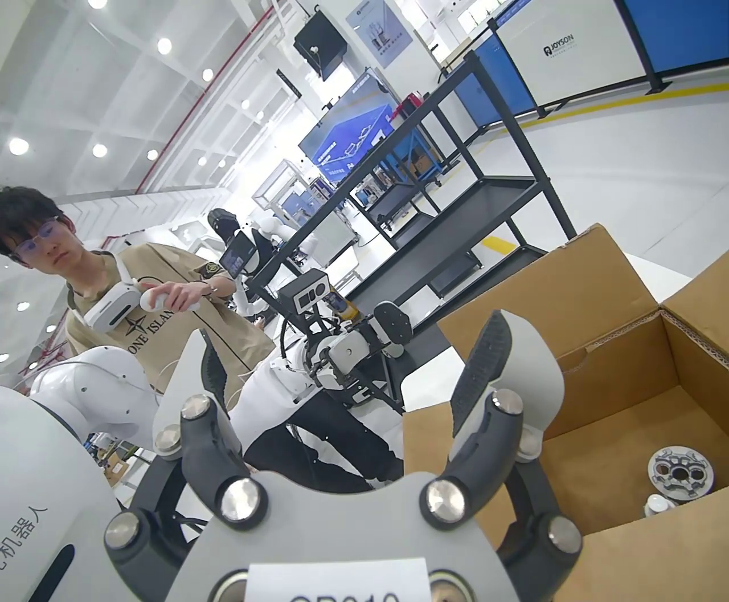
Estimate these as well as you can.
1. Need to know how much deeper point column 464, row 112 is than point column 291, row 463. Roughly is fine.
About 2318 millimeters.
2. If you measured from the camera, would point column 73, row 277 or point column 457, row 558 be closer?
Point column 457, row 558.
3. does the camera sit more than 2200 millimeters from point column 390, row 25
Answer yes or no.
Yes.
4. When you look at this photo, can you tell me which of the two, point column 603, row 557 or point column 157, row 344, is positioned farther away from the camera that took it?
Point column 157, row 344.
